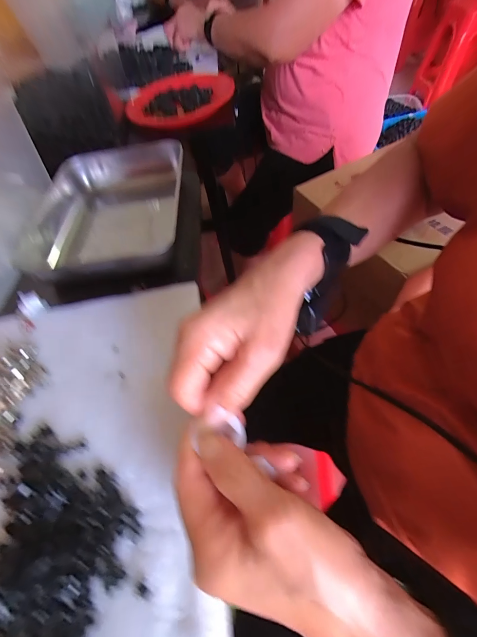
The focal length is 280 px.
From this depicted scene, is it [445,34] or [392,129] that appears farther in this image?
[445,34]

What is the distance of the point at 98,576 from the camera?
0.179 m

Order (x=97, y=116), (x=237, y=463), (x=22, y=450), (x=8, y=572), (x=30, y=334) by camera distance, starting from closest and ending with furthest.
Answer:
(x=237, y=463) → (x=8, y=572) → (x=22, y=450) → (x=30, y=334) → (x=97, y=116)

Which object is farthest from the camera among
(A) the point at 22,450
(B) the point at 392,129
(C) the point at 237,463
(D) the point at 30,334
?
(B) the point at 392,129

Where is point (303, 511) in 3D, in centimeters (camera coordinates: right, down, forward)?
(3.2, 9.5, 13.3)

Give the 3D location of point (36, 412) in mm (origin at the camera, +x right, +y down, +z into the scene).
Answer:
(-187, 88, 255)

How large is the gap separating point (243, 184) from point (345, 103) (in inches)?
25.70

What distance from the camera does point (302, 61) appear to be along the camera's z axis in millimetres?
647

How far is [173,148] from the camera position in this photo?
445mm

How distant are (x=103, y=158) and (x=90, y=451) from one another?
0.441 metres

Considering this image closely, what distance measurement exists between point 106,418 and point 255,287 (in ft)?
0.587

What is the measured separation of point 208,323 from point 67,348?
205 mm

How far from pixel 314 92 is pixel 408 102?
1278mm

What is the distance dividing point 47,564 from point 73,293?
0.570 meters

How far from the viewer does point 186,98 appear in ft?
2.184

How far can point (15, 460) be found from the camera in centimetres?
23.2

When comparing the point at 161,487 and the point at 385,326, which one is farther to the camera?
the point at 385,326

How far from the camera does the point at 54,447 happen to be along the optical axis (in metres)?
0.232

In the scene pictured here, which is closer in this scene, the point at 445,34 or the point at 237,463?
the point at 237,463

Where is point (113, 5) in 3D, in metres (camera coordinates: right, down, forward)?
(-0.427, -1.066, 0.991)

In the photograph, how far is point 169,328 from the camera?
275mm

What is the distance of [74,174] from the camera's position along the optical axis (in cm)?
45.4

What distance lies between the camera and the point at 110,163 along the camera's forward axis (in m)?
0.459
